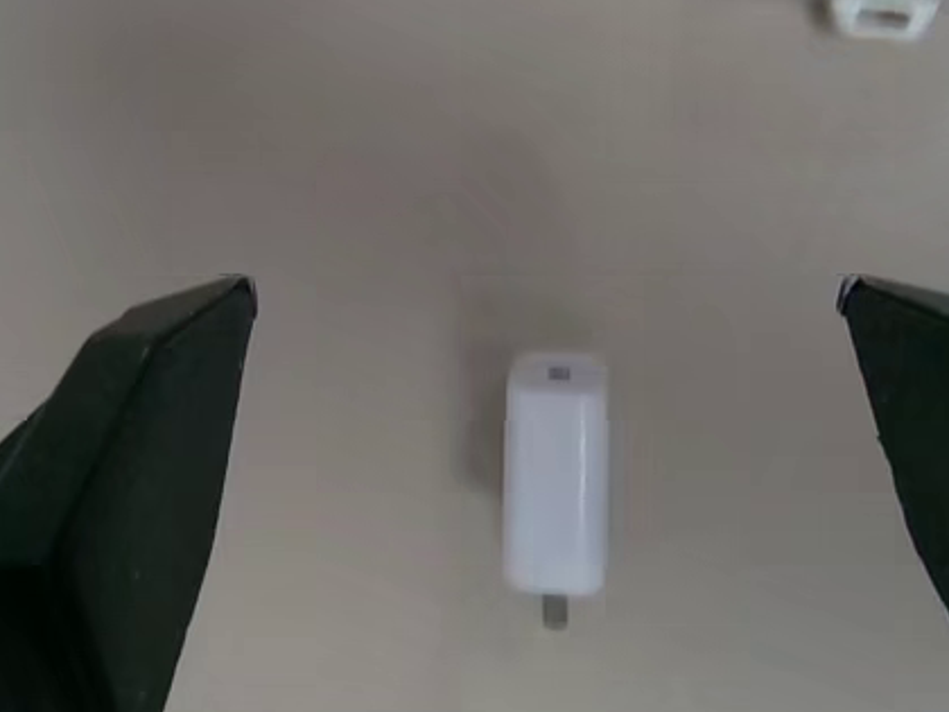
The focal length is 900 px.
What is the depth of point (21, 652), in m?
0.060
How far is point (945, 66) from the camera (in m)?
0.189
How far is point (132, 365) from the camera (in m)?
0.072
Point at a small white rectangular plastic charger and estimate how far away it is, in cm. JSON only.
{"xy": [556, 469], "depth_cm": 18.3}
